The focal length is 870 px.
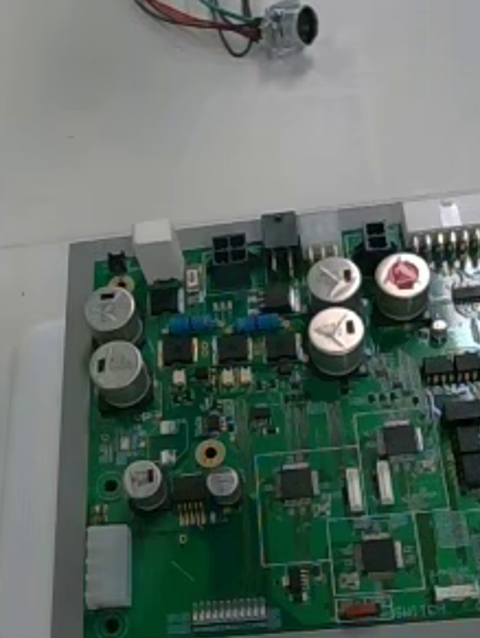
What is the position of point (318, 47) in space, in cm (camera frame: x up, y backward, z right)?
(17.8, -58.2, 5.1)

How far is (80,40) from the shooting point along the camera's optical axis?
24.29 inches

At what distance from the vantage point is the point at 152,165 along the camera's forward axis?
541 millimetres

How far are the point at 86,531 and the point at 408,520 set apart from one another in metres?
0.098

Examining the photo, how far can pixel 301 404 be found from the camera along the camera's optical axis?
27.9 centimetres

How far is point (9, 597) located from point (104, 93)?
0.386m

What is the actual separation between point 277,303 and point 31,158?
0.315 metres

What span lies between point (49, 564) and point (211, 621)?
68 millimetres

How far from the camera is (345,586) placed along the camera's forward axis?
247 millimetres

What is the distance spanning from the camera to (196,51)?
23.43 inches

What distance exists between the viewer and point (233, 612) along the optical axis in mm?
247

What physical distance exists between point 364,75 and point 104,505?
0.383 meters

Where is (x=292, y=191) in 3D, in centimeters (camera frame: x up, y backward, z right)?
(7.4, -51.5, 3.1)

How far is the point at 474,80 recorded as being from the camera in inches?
21.61

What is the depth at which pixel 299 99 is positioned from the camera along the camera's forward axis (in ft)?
1.826

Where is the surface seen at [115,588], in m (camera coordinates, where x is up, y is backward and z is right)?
(-0.079, -0.248, -0.037)

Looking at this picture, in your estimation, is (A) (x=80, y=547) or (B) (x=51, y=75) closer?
(A) (x=80, y=547)

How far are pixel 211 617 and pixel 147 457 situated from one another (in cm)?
5.6

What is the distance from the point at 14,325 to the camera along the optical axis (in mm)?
484

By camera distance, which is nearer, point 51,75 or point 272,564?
point 272,564
